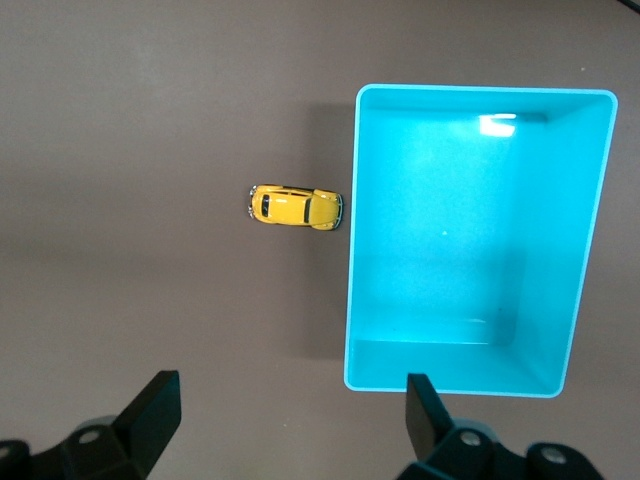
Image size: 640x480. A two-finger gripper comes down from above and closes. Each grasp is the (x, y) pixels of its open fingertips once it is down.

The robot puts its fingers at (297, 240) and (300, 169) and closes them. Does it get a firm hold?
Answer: Yes

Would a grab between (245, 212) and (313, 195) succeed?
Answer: No

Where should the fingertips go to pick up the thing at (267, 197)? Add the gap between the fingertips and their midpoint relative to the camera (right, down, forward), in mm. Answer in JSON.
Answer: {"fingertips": [[295, 230], [300, 180]], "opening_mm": 64, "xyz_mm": [-30, -44, 477]}

